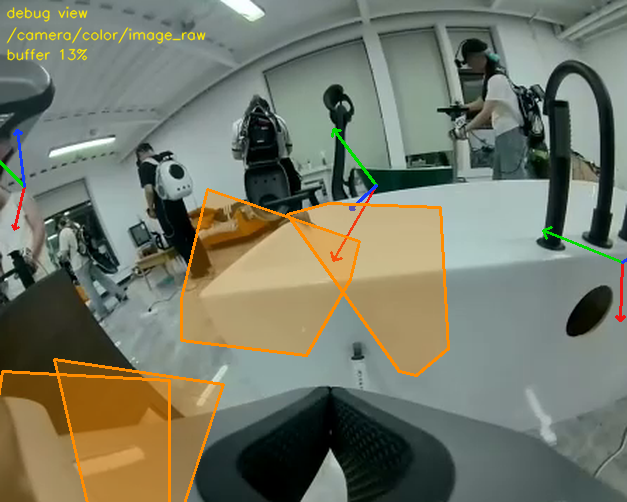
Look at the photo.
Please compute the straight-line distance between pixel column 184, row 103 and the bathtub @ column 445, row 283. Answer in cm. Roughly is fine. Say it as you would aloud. four hundred thirty-eight centimetres
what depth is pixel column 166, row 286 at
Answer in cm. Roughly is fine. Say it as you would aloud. two hundred forty-one centimetres
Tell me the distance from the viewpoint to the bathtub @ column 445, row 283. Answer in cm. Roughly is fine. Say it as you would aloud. twenty-two centimetres
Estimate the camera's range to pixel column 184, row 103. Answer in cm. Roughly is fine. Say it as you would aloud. two hundred ninety-six centimetres
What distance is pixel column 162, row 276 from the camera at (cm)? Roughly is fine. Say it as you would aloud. two hundred ninety-eight centimetres
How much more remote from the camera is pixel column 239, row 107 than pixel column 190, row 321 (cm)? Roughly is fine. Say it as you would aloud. one hundred fifty-five centimetres
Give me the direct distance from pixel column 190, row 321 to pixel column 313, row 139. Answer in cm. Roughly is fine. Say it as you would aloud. two hundred seventy-eight centimetres
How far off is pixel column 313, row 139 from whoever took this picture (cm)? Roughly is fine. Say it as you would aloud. two hundred ninety-six centimetres
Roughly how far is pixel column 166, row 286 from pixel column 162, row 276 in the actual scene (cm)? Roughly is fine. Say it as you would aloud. seventy-six centimetres
